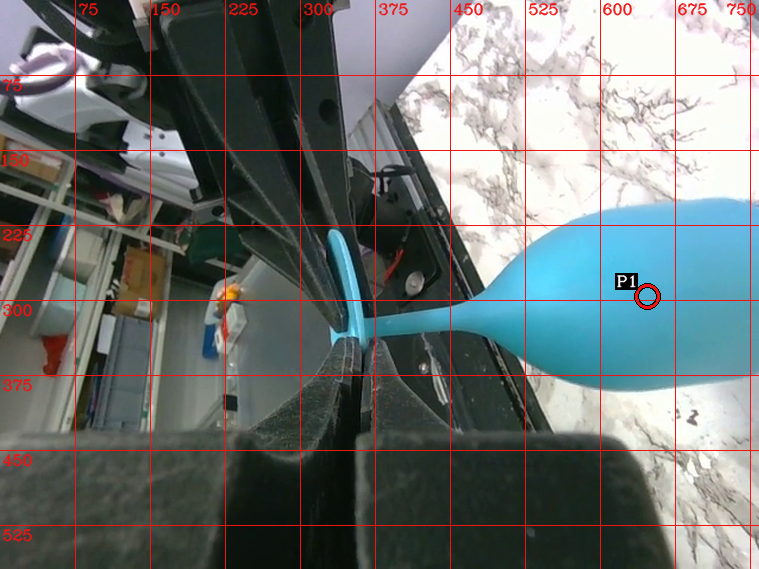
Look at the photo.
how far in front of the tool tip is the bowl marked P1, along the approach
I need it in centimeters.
1.9cm

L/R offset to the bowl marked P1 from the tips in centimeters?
Right by 9.7cm

